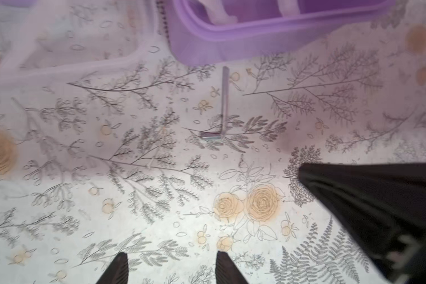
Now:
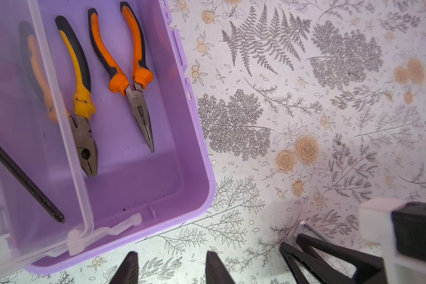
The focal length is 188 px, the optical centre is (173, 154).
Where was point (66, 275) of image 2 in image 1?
[171, 111]
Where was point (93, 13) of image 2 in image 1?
out of view
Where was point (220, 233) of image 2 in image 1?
[329, 106]
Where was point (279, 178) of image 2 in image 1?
[407, 59]
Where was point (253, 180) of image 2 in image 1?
[378, 55]
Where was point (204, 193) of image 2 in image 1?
[378, 1]
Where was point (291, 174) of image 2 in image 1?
[422, 57]
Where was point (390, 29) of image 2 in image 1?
out of view
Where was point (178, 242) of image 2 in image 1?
[285, 105]
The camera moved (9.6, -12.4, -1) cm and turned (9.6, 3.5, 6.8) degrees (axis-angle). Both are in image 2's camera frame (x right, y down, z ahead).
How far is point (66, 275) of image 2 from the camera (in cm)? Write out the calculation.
In image 1: (171, 111)
Lens distortion: small, but non-square pixels can throw off triangulation
Estimated depth ~ 19.6 cm
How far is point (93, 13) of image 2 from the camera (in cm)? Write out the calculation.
In image 1: out of view, so can't triangulate
Estimated depth ~ 20.9 cm
